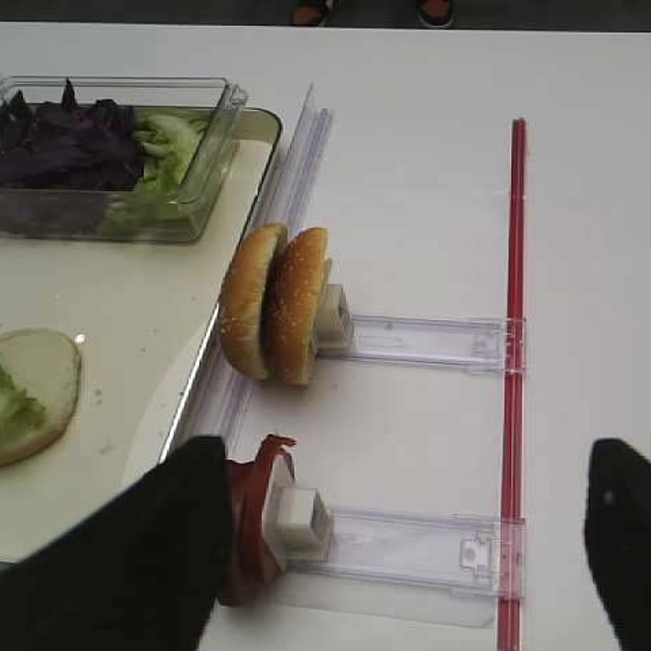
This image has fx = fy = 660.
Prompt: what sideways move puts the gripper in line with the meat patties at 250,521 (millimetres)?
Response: left by 69

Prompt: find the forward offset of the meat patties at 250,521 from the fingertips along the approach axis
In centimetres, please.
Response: 13.8

